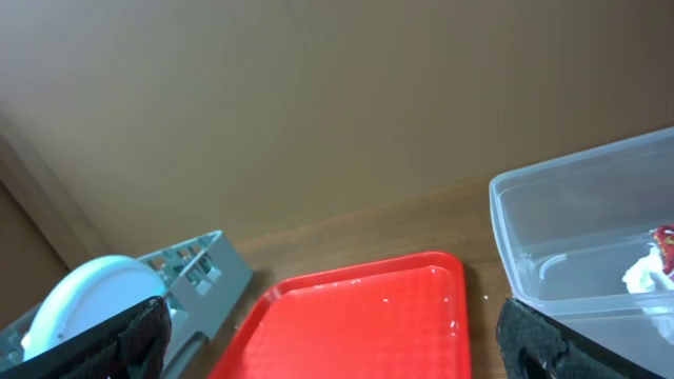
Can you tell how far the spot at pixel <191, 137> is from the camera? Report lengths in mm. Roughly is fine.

approx. 728 millimetres

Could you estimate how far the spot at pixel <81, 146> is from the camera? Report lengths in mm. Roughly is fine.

approx. 834 millimetres

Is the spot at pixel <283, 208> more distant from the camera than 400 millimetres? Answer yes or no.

yes

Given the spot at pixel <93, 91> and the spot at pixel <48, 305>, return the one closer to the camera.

the spot at pixel <48, 305>

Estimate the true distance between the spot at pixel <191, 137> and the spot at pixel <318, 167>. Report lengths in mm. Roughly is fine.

approx. 289 millimetres

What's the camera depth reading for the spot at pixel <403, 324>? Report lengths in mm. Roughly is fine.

approx. 367 millimetres

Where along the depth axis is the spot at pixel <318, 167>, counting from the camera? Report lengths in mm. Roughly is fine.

approx. 672 millimetres

